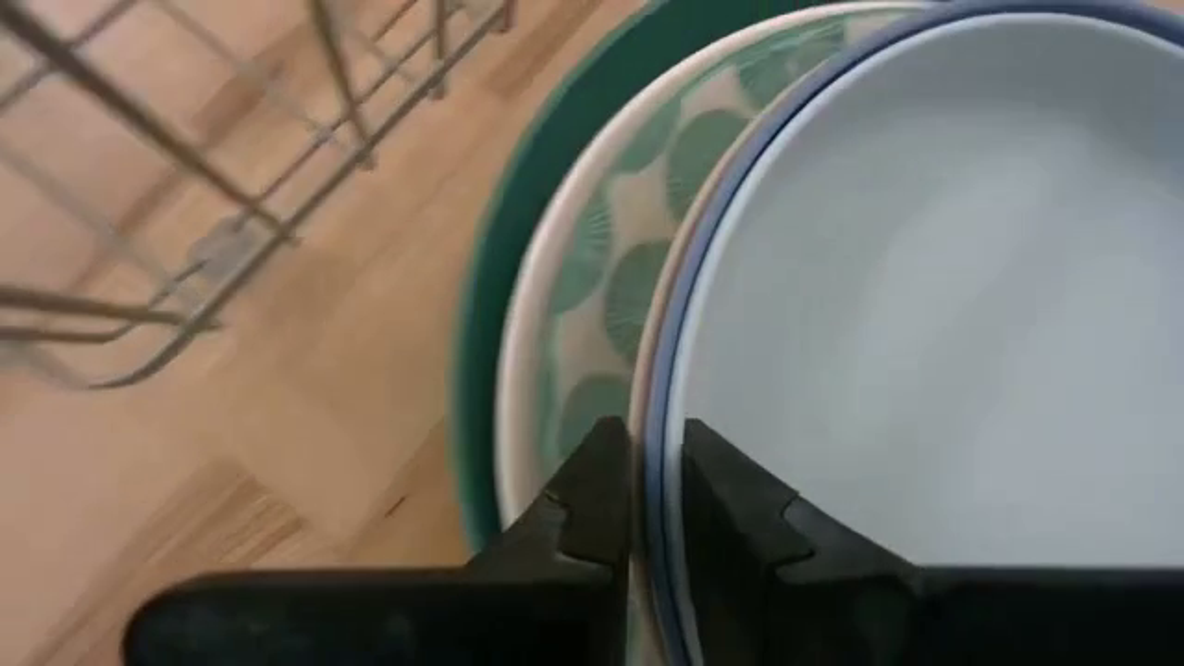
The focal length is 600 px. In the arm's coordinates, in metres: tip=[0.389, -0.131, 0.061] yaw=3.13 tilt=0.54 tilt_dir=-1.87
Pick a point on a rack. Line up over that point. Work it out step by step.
Rack: pixel (50, 317)
Going straight down, the gripper lands at: (596, 442)
Error right in the image ≈ -0.145 m
Error up in the image ≈ 0.031 m
Image right, in the arm's axes = (cos(yaw), sin(yaw)) = (cos(3.13), sin(3.13)) = (-1.000, 0.012)
Image up, in the arm's axes = (-sin(yaw), cos(yaw)) = (-0.012, -1.000)
Move = error right × image right + error up × image up = -0.145 × (-1.000, 0.012) + 0.031 × (-0.012, -1.000) = (0.145, -0.033) m
Goal = tip + move = (0.389, -0.131) + (0.145, -0.033) = (0.534, -0.164) m
Length of the move = √(0.145² + (-0.033)²) = 0.149 m
Lined up to begin with (within 0.02 m)? 0.149 ≥ 0.02, so no
